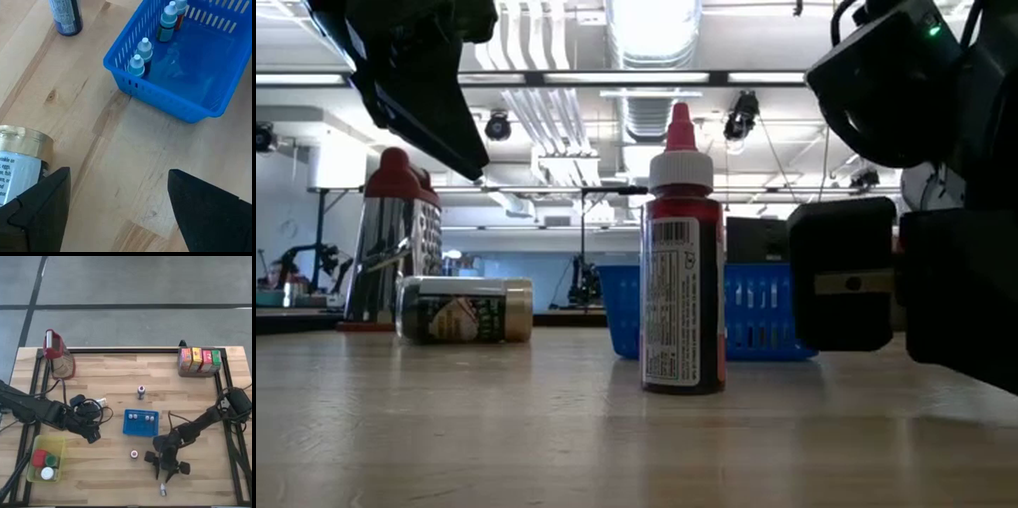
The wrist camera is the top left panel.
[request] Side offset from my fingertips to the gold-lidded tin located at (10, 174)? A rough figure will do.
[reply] left by 8 centimetres
